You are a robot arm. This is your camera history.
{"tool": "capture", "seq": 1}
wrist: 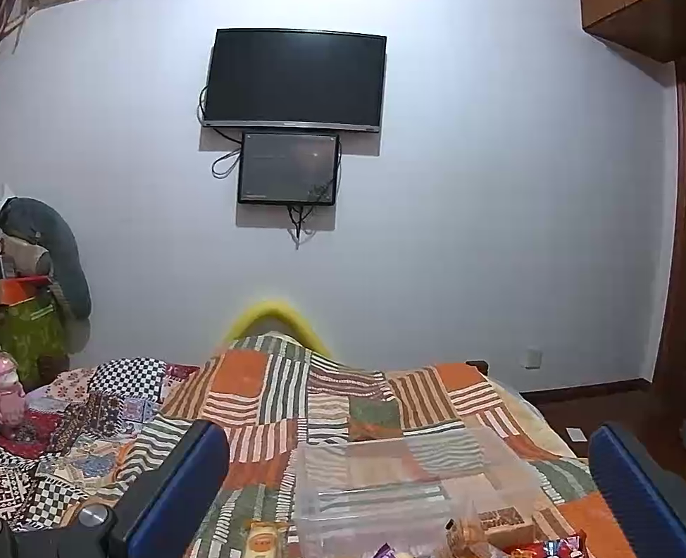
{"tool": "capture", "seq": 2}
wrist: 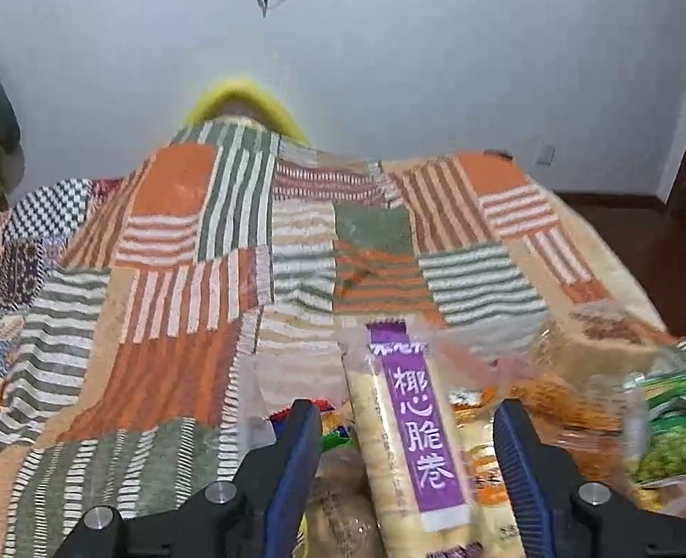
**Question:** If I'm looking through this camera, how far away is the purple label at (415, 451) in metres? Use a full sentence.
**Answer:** As far as I can tell, the purple label at (415, 451) is 0.16 metres from the camera.

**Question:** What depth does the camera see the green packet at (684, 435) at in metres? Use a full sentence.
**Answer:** The scene depth at the green packet at (684, 435) is 0.16 metres.

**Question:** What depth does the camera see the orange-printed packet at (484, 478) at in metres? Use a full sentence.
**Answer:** The orange-printed packet at (484, 478) appears at a camera distance of 0.17 metres.

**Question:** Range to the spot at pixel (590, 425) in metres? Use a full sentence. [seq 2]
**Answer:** From where the picture was taken, the spot at pixel (590, 425) is about 0.17 metres away.

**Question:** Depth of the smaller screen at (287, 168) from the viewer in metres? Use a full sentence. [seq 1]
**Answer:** From the lens, the smaller screen at (287, 168) is about 1.68 metres away.

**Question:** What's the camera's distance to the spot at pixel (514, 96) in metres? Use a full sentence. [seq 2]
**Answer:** From the lens, the spot at pixel (514, 96) is about 1.52 metres away.

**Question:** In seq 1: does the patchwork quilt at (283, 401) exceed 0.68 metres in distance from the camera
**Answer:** Yes.

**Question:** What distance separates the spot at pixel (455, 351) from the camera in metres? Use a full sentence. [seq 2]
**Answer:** The picture puts the spot at pixel (455, 351) at a depth of 0.26 metres.

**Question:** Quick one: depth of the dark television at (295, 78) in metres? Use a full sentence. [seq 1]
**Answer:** Along the camera's viewing axis, the dark television at (295, 78) is 1.63 metres out.

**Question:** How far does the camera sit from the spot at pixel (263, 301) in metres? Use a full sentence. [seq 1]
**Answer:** The scene depth at the spot at pixel (263, 301) is 1.82 metres.

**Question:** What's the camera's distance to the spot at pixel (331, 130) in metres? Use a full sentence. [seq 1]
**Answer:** In camera coordinates, the spot at pixel (331, 130) has a depth of 1.70 metres.

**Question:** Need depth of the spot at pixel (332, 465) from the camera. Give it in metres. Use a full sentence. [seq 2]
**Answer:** Measured from the camera, the spot at pixel (332, 465) is 0.18 metres away.

